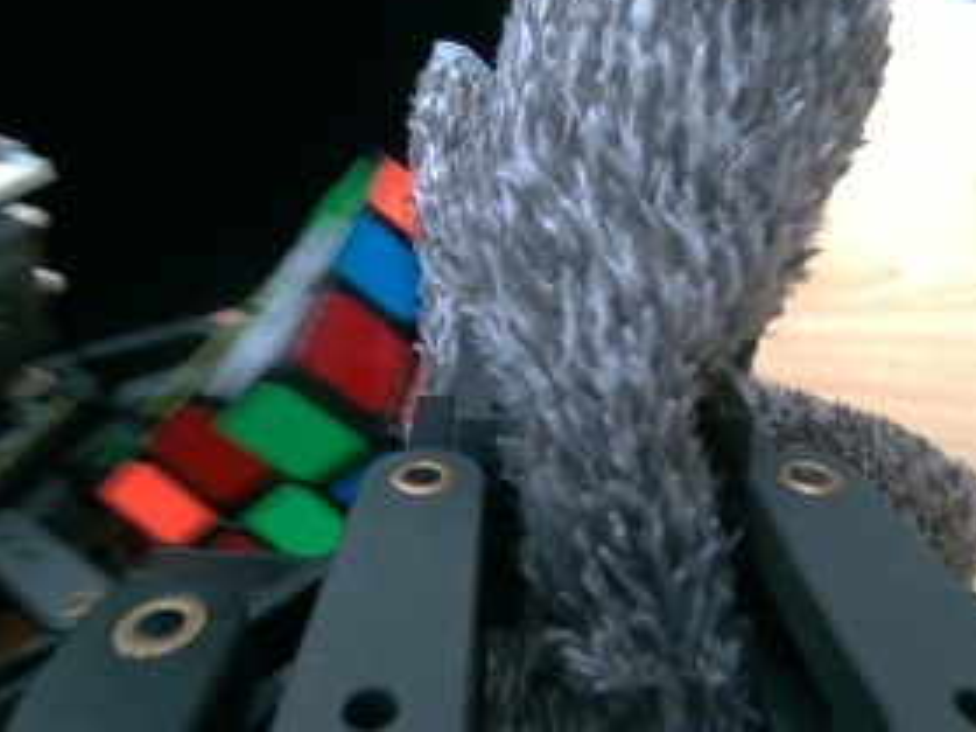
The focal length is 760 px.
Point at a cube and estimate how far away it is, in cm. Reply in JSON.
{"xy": [295, 401], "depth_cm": 10.6}
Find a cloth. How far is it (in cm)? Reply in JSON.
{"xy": [655, 295], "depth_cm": 7.1}
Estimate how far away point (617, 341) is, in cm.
7.1
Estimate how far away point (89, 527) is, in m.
0.168
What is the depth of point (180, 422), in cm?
11.0
